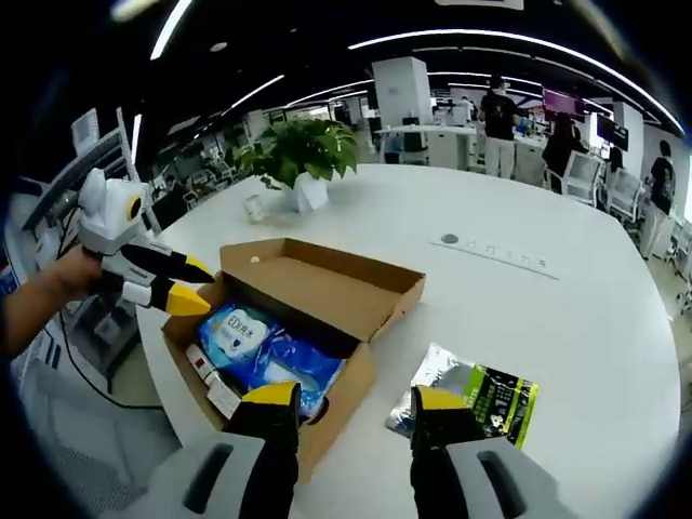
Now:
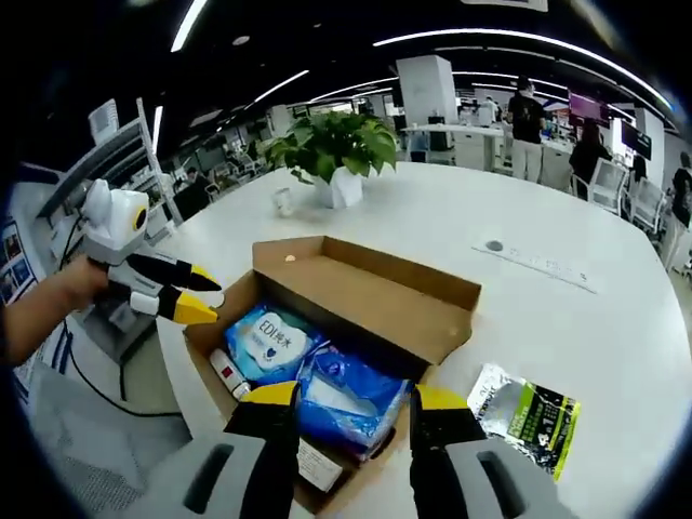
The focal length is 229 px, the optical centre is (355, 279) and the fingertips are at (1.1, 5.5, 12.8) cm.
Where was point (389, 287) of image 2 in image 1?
[342, 280]
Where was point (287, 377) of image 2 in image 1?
[249, 365]
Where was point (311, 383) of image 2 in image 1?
[268, 366]
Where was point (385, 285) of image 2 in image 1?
[338, 280]
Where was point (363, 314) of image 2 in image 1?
[315, 305]
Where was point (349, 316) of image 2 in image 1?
[302, 307]
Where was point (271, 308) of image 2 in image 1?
[239, 305]
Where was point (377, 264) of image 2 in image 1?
[334, 261]
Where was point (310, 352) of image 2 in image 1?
[267, 340]
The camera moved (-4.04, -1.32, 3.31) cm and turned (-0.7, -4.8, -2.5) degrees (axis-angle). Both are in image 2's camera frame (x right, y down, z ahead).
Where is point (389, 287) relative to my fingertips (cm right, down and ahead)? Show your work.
Match in image 1: (342, 280)
Lens distortion: small
With the camera's turn undone = (342, 280) rotated by (0.7, 4.8, 2.5) degrees = (361, 277)
Parallax in x = 361 - 389 = -28 px
Pixels from centre = 361 - 355 = 6 px
Depth = (focal length × move right - pixels from centre × move ahead) / parallax = (229 × (-4.04) - 6 × 3.31) / (-28) = (-925.16 - 19.86) / (-28) = -945.02 / (-28) = 33.8 cm
Right of the camera = (x - centre x) × depth / focal length = (389 - 355) × 33.8 / 229 = 5.0 cm
Down from the camera = (y - centre y) × depth / focal length = (287 - 279) × 33.8 / 229 = 1.2 cm
Offset = (right, down, depth) - fingertips = (5.0, 1.2, 33.8) - (1.1, 5.5, 12.8) = (3.9, -4.3, 21.0) cm
Between the fingers? no
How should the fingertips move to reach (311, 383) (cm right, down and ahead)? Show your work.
Match in image 1: (268, 366)
Lens distortion: small
With the camera's turn undone = (268, 366) rotated by (0.7, 4.8, 2.5) degrees = (286, 357)
Parallax in y = 357 - 383 = -26 px
Pixels from centre = 357 - 279 = 78 px
Depth = (focal length × move down - pixels from centre × move ahead) / parallax = (229 × (-1.32) - 78 × 3.31) / (-26) = (-302.28 - 258.18) / (-26) = -560.46 / (-26) = 21.6 cm
Right of the camera ≈ -4.5 cm
Down from the camera ≈ 10.7 cm
Offset = (right, down, depth) - fingertips = (-4.5, 10.7, 21.6) - (1.1, 5.5, 12.8) = (-5.6, 5.2, 8.8) cm
Between the fingers? no
